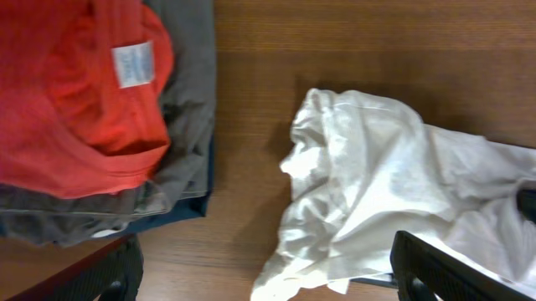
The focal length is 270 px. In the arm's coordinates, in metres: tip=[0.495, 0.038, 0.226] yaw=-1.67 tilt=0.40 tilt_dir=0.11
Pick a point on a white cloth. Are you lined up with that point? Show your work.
White cloth: pixel (391, 174)
Spot straight below the gripper: (284, 169)
Gap right in the picture ≈ 0.105 m
Gap up in the picture ≈ 0.001 m
Picture right, in the arm's axes = (cos(yaw), sin(yaw)) = (cos(-1.67), sin(-1.67)) = (-0.099, -0.995)
Picture up, in the arm's axes = (-sin(yaw), cos(yaw)) = (0.995, -0.099)
Move = gap right × picture right + gap up × picture up = 0.105 × (-0.099, -0.995) + 0.001 × (0.995, -0.099) = (-0.009, -0.105) m
New position = tip + move = (0.495, 0.038) + (-0.009, -0.105) = (0.486, -0.067) m
Distance to move = √((-0.009)² + (-0.105)²) = 0.105 m
Lined up (within 0.02 m)? 0.105 ≥ 0.02, so no
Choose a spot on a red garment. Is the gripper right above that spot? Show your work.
Red garment: pixel (85, 140)
Spot straight below the gripper: (284, 169)
Gap right in the picture ≈ -0.171 m
Gap up in the picture ≈ 0.032 m
Picture right, in the arm's axes = (cos(yaw), sin(yaw)) = (cos(-1.67), sin(-1.67)) = (-0.099, -0.995)
Picture up, in the arm's axes = (-sin(yaw), cos(yaw)) = (0.995, -0.099)
Move = gap right × picture right + gap up × picture up = -0.171 × (-0.099, -0.995) + 0.032 × (0.995, -0.099) = (0.049, 0.167) m
New position = tip + move = (0.495, 0.038) + (0.049, 0.167) = (0.544, 0.205) m
Distance to move = √(0.049² + 0.167²) = 0.174 m
Lined up (within 0.02 m)? 0.174 ≥ 0.02, so no
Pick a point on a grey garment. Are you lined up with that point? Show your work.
Grey garment: pixel (43, 218)
Spot straight below the gripper: (284, 169)
Gap right in the picture ≈ -0.250 m
Gap up in the picture ≈ -0.052 m
Picture right, in the arm's axes = (cos(yaw), sin(yaw)) = (cos(-1.67), sin(-1.67)) = (-0.099, -0.995)
Picture up, in the arm's axes = (-sin(yaw), cos(yaw)) = (0.995, -0.099)
Move = gap right × picture right + gap up × picture up = -0.250 × (-0.099, -0.995) + (-0.052) × (0.995, -0.099) = (-0.027, 0.254) m
New position = tip + move = (0.495, 0.038) + (-0.027, 0.254) = (0.468, 0.292) m
Distance to move = √((-0.027)² + 0.254²) = 0.255 m
Lined up (within 0.02 m)? 0.255 ≥ 0.02, so no
